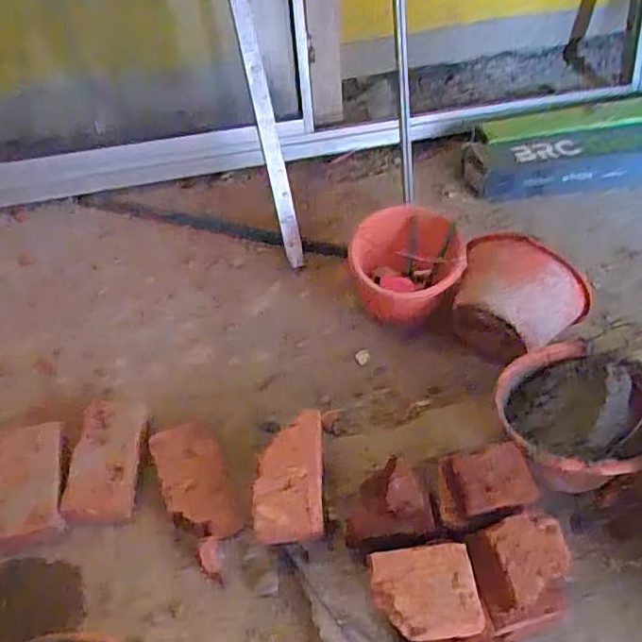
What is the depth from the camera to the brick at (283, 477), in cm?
91.5
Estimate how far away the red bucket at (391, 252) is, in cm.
125.4
